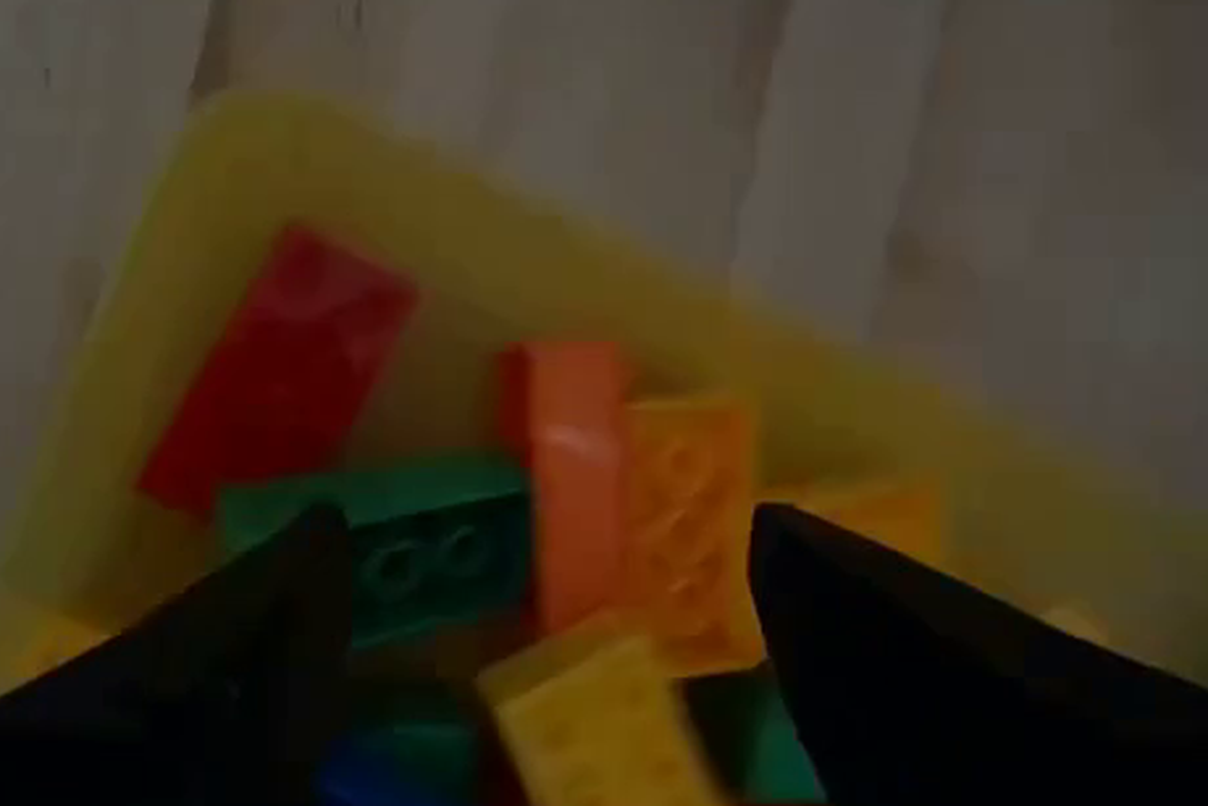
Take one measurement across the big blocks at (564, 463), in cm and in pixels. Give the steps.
True size: about 5.9 cm
Edges: (564, 342), (564, 628)
Size in the image = 628 - 342 = 286 px
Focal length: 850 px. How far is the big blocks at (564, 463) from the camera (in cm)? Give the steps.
Distance = focal length * true size / size in the image = 850 * 5.9 / 286 = 17.5 cm
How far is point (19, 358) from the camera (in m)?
0.184
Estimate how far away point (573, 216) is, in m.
0.214
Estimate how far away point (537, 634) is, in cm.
17.8
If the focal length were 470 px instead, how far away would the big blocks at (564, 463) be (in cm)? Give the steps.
Distance = focal length * true size / size in the image = 470 * 5.9 / 286 = 9.7 cm
